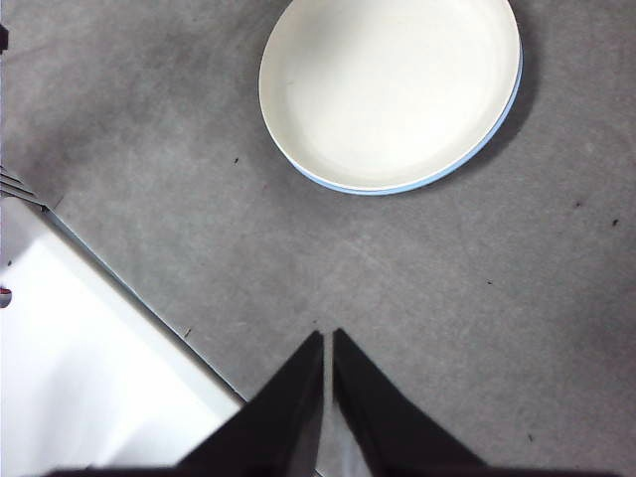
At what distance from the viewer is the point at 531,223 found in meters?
0.310

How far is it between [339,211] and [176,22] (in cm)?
29.7

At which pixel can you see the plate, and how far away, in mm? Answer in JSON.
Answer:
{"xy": [390, 89], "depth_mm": 370}

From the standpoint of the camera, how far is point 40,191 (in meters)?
0.487

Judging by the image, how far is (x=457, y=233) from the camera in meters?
0.325

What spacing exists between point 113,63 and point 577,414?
54.2 centimetres

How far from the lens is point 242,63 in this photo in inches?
17.29

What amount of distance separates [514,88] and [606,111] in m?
0.067

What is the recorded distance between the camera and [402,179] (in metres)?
0.332

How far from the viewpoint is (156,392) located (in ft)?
1.218

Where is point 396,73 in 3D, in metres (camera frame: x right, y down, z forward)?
(0.058, -0.136, 0.372)

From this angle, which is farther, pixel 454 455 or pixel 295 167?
pixel 295 167

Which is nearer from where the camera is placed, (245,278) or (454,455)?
(454,455)

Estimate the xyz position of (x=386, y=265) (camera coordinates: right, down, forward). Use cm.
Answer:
(4.5, 2.2, 33.8)

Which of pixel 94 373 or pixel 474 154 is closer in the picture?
pixel 474 154

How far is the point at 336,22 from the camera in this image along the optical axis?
404mm

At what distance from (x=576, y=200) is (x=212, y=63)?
1.159 feet

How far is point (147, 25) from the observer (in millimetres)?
499
